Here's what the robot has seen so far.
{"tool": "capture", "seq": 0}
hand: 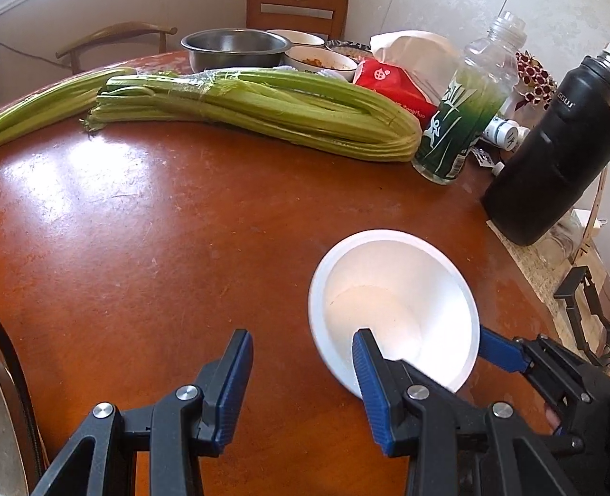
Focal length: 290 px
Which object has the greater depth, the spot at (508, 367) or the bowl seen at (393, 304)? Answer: Farther: the bowl seen at (393, 304)
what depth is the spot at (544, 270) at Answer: That's 294 millimeters.
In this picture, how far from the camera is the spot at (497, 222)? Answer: Depth: 309 millimeters.
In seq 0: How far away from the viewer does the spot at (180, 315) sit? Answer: It's about 177 millimeters away.
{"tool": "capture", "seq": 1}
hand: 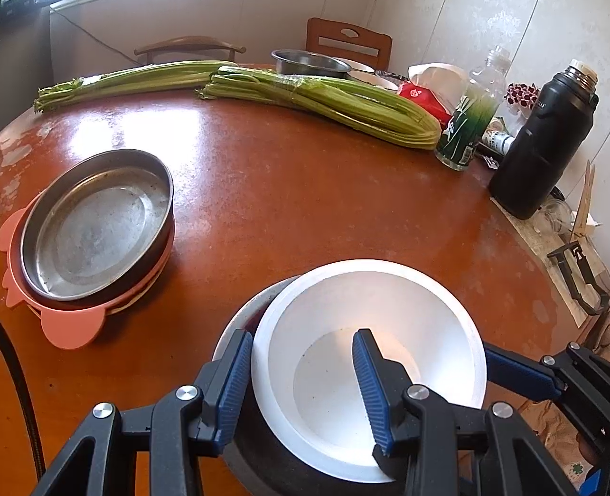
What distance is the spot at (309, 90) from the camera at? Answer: Estimated at 403 millimeters.
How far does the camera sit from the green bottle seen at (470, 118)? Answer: I'd estimate 372 millimeters.
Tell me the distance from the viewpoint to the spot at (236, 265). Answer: That's 222 millimeters.
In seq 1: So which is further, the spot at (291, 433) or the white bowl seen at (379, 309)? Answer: That's the white bowl seen at (379, 309).
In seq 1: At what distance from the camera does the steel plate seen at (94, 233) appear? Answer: Its depth is about 180 millimeters.
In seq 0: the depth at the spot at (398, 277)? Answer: Close to 195 millimeters.
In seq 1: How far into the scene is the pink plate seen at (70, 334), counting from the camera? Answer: Roughly 118 millimeters from the viewpoint.
